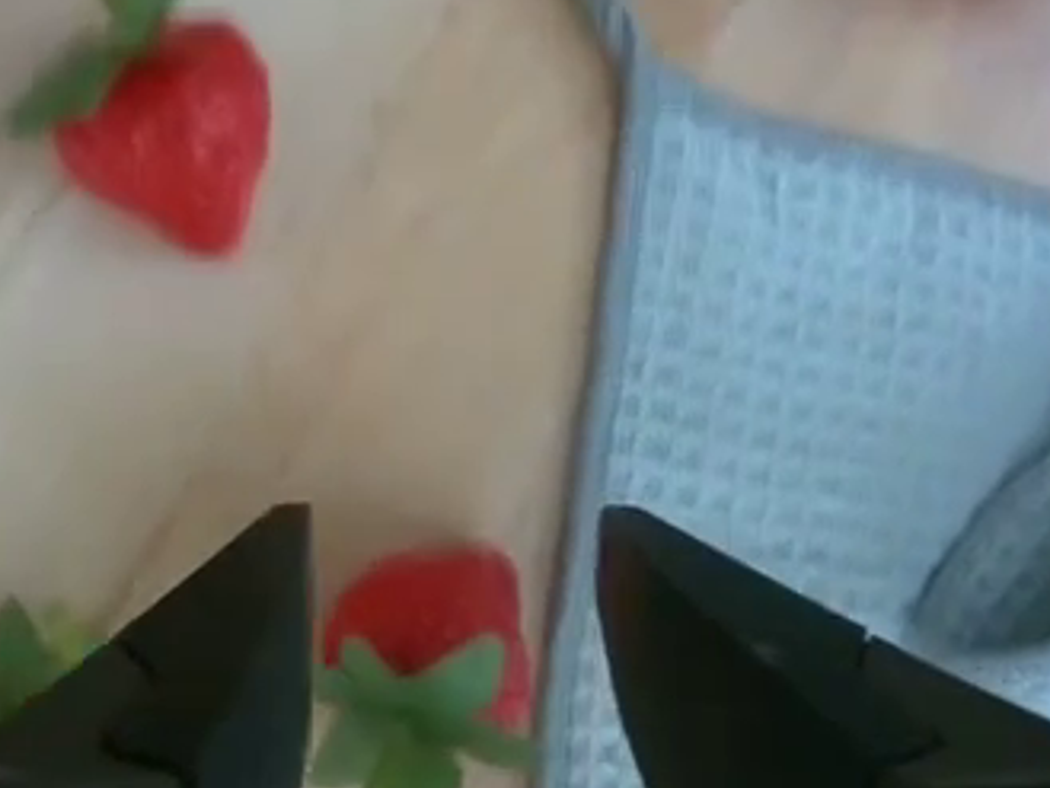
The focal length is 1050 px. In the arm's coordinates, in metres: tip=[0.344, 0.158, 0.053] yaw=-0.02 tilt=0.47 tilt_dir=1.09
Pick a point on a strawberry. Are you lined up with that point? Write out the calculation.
Strawberry: pixel (422, 639)
Going straight down, the gripper lands at: (366, 506)
Error right in the picture ~ 0.008 m
Error up in the picture ~ -0.021 m
Picture right, in the arm's axes = (cos(yaw), sin(yaw)) = (cos(-0.02), sin(-0.02)) = (1.000, -0.020)
Picture up, in the arm's axes = (-sin(yaw), cos(yaw)) = (0.020, 1.000)
Move = error right * picture right + error up * picture up = 0.008 * (1.000, -0.020) + (-0.021) * (0.020, 1.000) = (0.008, -0.021) m
Goal = tip + move = (0.344, 0.158) + (0.008, -0.021) = (0.352, 0.137) m
Length of the move = sqrt(0.008**2 + (-0.021)**2) = 0.022 m
Lined up (within 0.02 m)? 0.022 >= 0.02, so no
